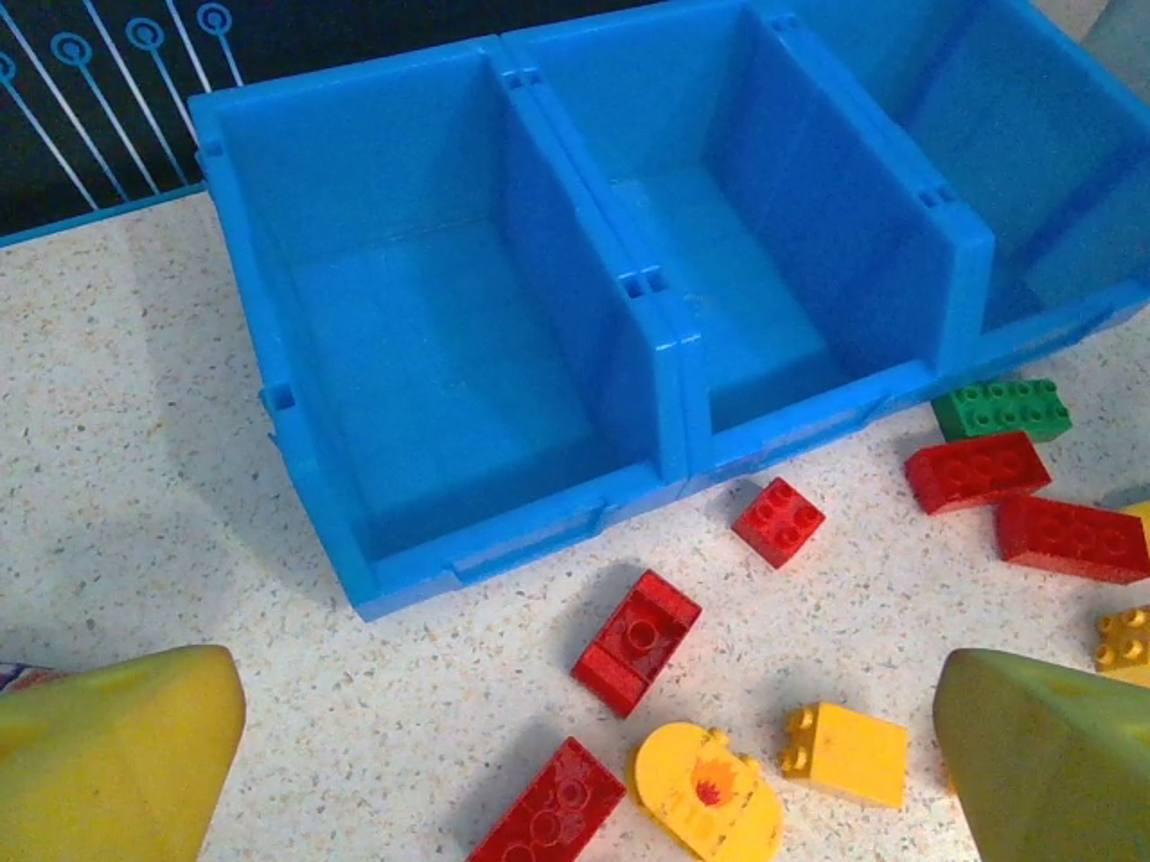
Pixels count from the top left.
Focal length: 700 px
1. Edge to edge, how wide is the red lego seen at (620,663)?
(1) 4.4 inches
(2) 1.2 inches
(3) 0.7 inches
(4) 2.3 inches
2
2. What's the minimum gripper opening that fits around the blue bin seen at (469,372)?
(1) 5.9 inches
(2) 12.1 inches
1
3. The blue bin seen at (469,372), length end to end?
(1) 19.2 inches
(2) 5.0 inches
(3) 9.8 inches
3
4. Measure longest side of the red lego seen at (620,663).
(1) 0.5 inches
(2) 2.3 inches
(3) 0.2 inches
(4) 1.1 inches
2
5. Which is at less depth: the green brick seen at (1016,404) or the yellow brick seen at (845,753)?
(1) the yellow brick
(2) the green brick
1
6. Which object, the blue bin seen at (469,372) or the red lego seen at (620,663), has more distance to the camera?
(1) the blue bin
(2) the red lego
1
